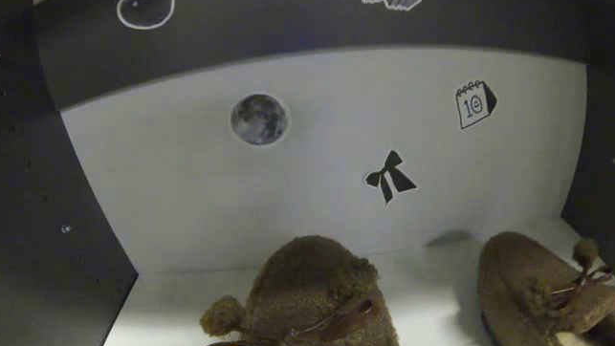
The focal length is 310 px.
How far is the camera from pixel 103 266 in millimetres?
214

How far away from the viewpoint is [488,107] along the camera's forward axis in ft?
0.708

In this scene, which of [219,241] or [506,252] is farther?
[219,241]

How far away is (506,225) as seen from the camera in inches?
10.93

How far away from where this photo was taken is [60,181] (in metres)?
0.179

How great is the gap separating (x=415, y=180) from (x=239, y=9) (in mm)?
193

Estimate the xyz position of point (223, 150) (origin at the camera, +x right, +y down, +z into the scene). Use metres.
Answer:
(-0.060, -0.019, 0.213)

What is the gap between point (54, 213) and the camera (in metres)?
0.166

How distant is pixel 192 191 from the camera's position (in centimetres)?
22.6

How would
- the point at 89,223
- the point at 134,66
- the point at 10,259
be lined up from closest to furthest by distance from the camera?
the point at 10,259, the point at 134,66, the point at 89,223

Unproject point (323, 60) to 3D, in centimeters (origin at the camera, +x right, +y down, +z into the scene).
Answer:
(1.3, -8.5, 19.1)

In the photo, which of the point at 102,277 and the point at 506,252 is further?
the point at 102,277

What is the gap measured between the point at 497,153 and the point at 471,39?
0.113 meters

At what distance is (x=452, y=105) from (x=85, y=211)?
0.314 meters

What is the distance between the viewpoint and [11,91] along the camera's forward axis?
0.129 meters

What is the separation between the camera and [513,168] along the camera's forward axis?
0.806 ft

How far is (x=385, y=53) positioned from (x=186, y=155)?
0.166 metres

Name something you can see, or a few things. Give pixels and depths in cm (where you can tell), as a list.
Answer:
- white shelf (139, 328): 20.1 cm
- back wall (311, 166): 22.7 cm
- fuzzy brown shoe (311, 318)
